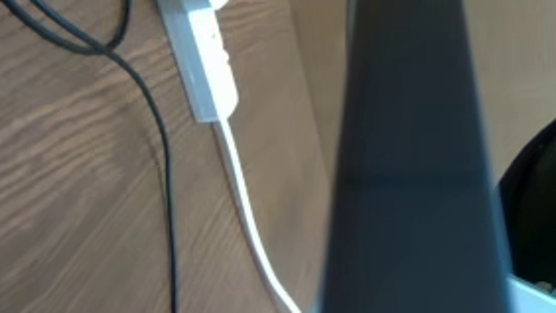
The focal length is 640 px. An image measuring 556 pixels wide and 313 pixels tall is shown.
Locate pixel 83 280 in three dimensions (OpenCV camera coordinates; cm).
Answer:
(-11.8, 7.8, 43.0)

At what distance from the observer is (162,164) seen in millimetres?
543

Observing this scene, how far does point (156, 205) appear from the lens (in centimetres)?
52.8

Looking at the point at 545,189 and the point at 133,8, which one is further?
the point at 133,8

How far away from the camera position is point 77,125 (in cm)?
44.7

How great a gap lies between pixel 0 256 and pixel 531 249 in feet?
0.900

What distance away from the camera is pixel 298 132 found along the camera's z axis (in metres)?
0.912

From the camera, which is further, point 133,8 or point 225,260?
point 225,260

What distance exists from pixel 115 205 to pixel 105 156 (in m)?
0.035

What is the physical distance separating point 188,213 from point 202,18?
0.556 ft

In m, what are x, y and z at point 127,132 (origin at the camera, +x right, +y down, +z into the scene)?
(-0.107, -0.017, 0.502)

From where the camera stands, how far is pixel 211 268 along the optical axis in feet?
1.982

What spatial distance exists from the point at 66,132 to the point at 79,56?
0.057 meters

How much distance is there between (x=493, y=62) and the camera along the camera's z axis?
907mm

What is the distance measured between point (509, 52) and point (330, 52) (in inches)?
10.42

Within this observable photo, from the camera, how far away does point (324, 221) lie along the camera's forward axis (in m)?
0.981

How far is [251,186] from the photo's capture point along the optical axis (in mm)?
716

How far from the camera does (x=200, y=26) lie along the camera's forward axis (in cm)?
58.2

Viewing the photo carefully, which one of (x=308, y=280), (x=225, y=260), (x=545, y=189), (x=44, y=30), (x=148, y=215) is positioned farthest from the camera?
(x=308, y=280)

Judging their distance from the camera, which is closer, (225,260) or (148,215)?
(148,215)

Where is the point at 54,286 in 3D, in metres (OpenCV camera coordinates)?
(-0.127, 0.076, 0.404)

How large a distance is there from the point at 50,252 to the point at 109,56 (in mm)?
129

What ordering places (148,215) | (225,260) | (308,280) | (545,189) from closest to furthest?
1. (545,189)
2. (148,215)
3. (225,260)
4. (308,280)
